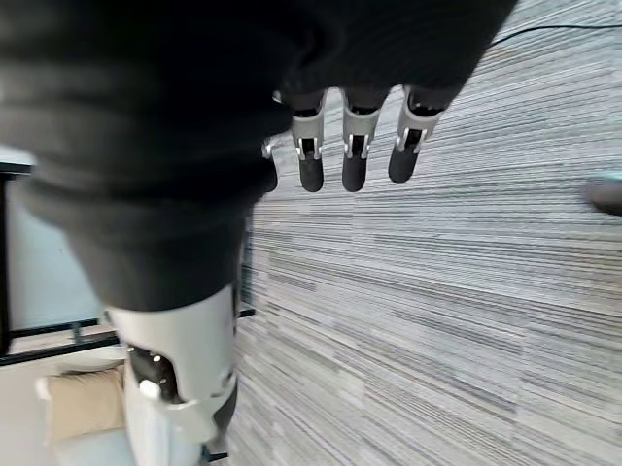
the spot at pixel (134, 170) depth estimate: 1.8 in
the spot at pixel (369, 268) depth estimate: 33.0 in
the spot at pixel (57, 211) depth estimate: 2.0 in
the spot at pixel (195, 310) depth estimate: 2.5 in
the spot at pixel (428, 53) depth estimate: 2.4 in
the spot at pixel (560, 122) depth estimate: 20.4 in
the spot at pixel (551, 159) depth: 20.9 in
